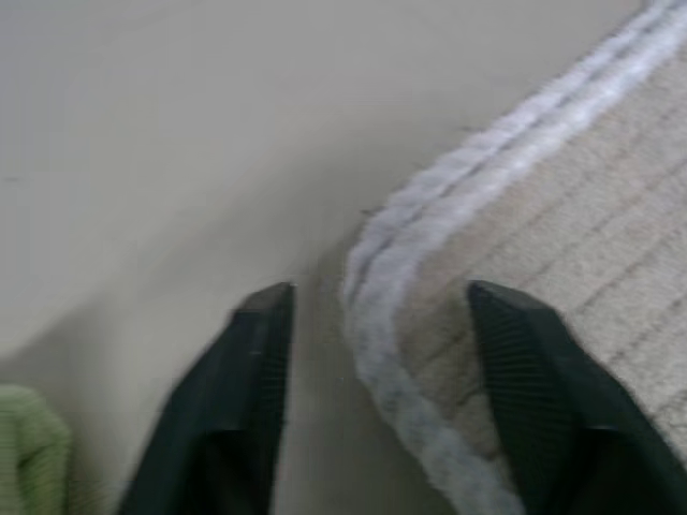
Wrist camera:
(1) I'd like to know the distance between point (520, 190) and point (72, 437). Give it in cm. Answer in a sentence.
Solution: The distance of point (520, 190) from point (72, 437) is about 15.5 cm.
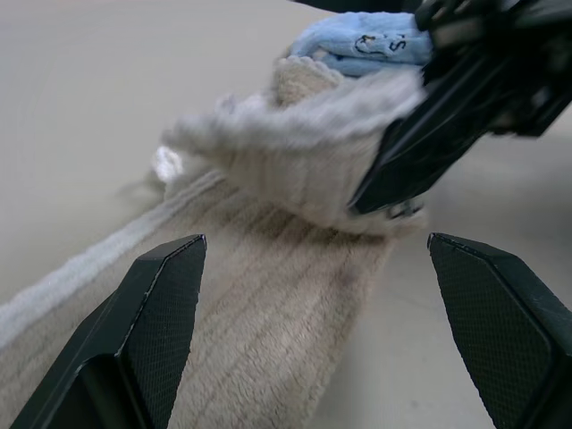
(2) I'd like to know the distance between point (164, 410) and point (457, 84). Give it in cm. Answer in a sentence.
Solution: The distance of point (164, 410) from point (457, 84) is about 12.8 cm.
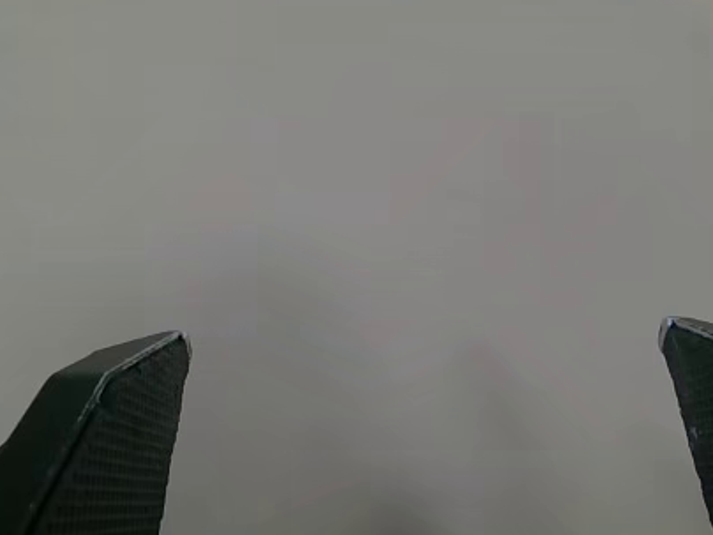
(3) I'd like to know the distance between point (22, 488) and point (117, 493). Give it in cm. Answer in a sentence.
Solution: The distance of point (22, 488) from point (117, 493) is about 1.4 cm.
